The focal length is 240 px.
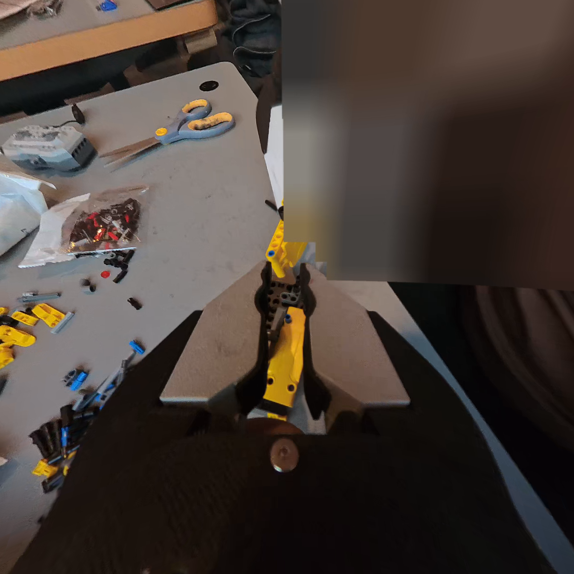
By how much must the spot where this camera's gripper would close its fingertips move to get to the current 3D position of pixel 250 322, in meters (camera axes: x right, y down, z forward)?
(-0.013, 0.028, -0.063)

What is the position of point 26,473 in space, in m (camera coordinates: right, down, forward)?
(-0.203, 0.145, 0.188)

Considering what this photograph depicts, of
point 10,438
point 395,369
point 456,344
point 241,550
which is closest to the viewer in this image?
point 241,550

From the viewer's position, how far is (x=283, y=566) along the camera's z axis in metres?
0.04

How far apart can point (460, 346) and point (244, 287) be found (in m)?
0.32

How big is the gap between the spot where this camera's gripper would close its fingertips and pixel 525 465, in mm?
350

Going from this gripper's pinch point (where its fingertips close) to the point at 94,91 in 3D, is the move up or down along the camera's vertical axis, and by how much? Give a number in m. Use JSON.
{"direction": "up", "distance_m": 0.363}

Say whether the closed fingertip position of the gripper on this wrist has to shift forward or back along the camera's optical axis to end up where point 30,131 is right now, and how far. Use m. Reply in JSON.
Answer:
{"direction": "forward", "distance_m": 0.187}

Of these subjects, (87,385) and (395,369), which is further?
(87,385)

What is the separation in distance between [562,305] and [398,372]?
9.46 inches

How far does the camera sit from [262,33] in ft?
2.56

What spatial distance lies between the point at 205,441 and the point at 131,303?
0.24 meters

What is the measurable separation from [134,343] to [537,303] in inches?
14.60

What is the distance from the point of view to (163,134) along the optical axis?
352 millimetres

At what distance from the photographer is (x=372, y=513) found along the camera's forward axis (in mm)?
42

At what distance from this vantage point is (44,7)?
1.330 feet

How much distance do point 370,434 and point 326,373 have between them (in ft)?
0.06

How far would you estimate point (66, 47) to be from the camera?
1.255 feet

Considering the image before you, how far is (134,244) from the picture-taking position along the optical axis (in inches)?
10.77

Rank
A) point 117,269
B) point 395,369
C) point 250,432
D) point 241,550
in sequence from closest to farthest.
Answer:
point 241,550, point 395,369, point 250,432, point 117,269

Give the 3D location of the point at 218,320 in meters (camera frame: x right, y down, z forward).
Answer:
(-0.026, 0.012, 0.090)

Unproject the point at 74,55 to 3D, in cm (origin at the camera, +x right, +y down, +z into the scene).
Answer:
(-34.6, -37.8, 39.3)

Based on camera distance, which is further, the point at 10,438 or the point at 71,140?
the point at 71,140

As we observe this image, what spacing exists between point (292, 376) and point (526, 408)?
0.27m

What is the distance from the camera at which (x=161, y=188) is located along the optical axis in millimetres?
322

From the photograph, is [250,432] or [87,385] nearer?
[250,432]

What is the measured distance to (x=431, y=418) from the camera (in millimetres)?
60
